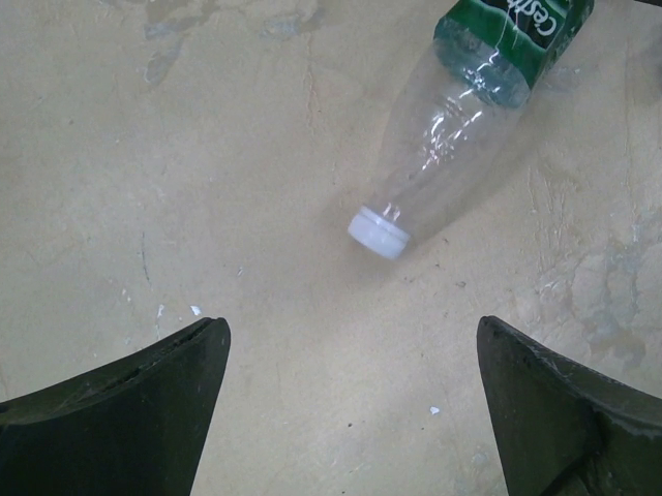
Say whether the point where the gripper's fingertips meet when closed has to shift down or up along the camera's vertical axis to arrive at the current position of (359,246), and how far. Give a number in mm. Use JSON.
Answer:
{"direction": "up", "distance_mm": 26}

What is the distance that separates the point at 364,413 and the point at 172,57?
0.253 metres

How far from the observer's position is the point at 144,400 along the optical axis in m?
0.096

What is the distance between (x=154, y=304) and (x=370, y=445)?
164mm

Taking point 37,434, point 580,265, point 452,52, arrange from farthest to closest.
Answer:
point 580,265 → point 452,52 → point 37,434

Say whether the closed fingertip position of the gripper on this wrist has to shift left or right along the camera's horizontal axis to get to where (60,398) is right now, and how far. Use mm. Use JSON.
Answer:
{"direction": "left", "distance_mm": 56}

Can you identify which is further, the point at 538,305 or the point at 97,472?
the point at 538,305

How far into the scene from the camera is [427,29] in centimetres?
27.7

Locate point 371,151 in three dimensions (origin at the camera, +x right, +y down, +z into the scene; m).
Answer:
(0.026, -0.061, 0.280)

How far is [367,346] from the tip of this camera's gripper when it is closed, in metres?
0.141

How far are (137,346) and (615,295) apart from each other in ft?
1.018

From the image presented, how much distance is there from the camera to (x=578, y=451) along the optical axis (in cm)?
7.4

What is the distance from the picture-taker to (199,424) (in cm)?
12.6

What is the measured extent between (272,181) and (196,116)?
61mm

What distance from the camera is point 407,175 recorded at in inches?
11.01

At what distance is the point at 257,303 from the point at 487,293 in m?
0.147

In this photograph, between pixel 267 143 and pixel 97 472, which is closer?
pixel 97 472

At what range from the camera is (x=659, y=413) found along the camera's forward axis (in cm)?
6.6

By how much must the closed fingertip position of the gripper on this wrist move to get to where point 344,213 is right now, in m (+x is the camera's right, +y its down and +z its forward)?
(0.002, -0.047, 0.134)

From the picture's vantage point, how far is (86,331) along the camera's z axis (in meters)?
0.289

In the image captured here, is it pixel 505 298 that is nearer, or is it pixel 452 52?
pixel 452 52

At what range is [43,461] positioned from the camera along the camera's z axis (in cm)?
6.8

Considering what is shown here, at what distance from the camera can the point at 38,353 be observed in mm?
291

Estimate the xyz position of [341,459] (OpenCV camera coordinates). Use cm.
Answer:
(0.7, 13.7, 28.6)

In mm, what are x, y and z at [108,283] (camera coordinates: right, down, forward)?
(-137, 22, 288)

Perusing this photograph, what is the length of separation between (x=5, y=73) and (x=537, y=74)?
0.310 meters

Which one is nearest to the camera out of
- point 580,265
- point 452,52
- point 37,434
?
point 37,434
